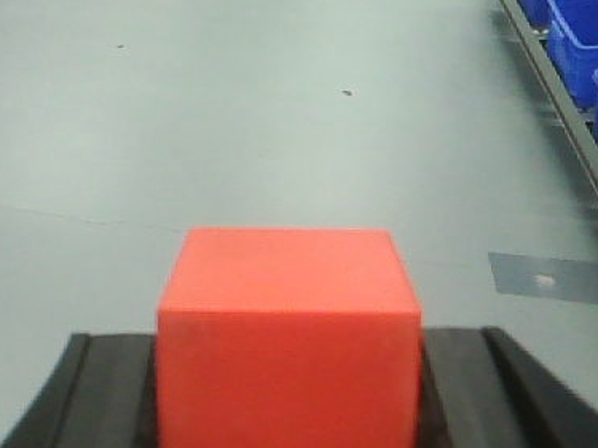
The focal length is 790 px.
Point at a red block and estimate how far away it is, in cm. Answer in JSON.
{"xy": [289, 337], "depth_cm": 9.9}
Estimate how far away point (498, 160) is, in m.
2.002
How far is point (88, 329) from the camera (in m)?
1.436
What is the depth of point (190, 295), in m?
0.103
